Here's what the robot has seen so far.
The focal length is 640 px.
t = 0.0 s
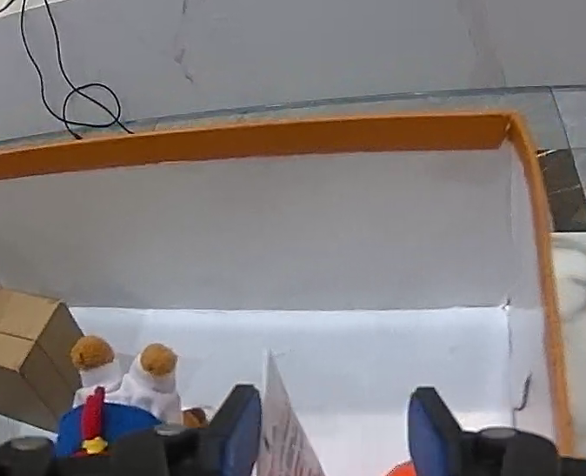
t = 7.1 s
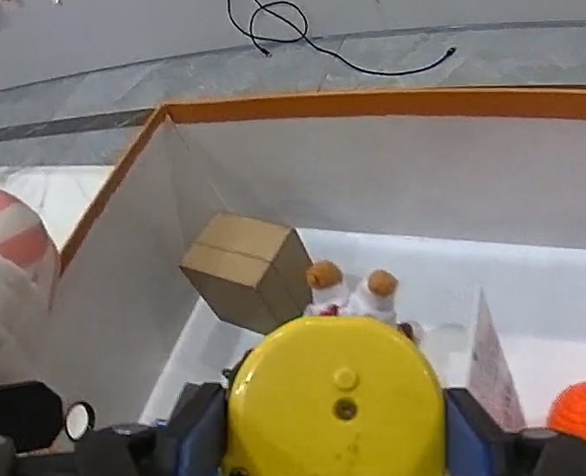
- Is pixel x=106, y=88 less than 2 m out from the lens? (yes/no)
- yes
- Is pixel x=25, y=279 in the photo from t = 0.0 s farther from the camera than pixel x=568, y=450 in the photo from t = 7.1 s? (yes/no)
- yes
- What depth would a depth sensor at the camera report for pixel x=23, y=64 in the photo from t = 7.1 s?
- about 1.860 m
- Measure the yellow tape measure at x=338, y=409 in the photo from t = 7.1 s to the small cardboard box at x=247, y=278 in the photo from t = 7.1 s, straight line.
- about 0.248 m
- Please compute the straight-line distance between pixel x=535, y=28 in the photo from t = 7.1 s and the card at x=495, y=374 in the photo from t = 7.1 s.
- about 1.169 m
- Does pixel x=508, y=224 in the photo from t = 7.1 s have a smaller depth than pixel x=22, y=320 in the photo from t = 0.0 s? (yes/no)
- no
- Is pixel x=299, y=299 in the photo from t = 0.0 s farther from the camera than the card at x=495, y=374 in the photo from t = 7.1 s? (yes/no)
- yes
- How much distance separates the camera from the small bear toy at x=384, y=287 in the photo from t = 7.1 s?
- about 0.315 m
